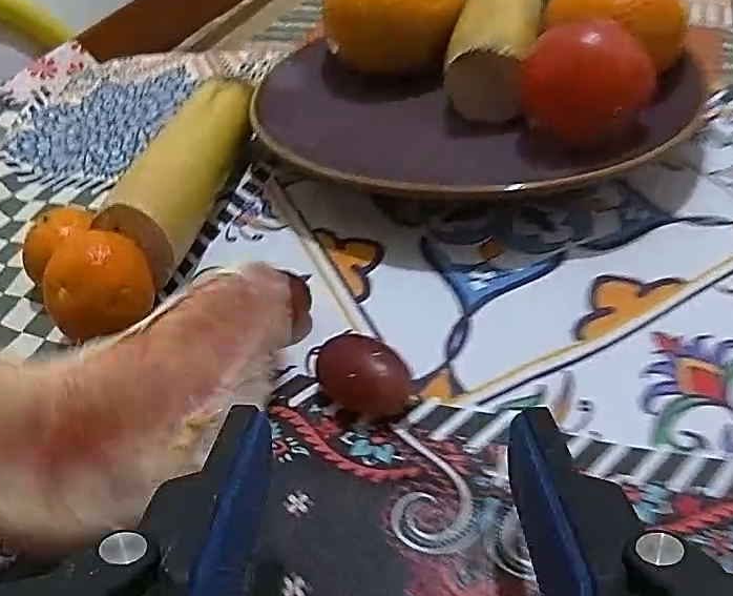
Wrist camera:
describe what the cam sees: A gripper over a patterned tablecloth with various fruit, some on a plate, and a blurry pinkish shape coming in from the left.
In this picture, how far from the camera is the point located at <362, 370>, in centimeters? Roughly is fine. 17 centimetres.
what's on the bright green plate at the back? plate's dark purple-brown, not green; holds fruit
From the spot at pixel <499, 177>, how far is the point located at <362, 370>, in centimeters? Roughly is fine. 10 centimetres.
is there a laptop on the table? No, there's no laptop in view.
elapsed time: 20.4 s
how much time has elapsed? 20.4 s have elapsed.
